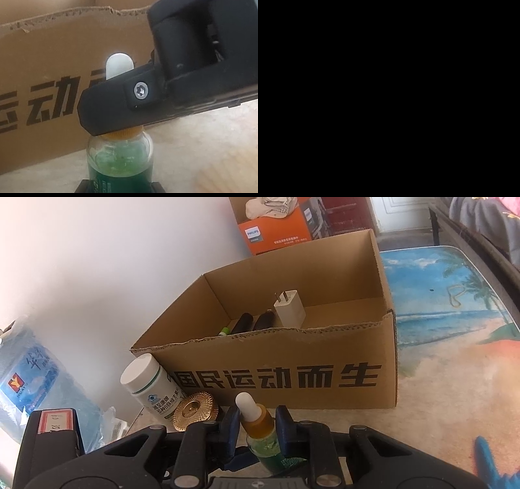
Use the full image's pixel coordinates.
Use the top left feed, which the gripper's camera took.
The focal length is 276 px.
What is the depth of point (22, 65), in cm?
13.9
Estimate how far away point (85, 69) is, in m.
0.158
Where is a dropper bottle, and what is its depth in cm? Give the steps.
Pixel: (120, 175)
Edge pixels: (91, 182), (151, 175)
Apparent span = √((151 − 91)² + (182 − 175)²) = 60 px
Physical span ≈ 2.6 cm
Distance = focal length × physical span / apparent span = 276 × 2.6 / 60 = 12.0 cm
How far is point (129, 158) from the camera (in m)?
0.109
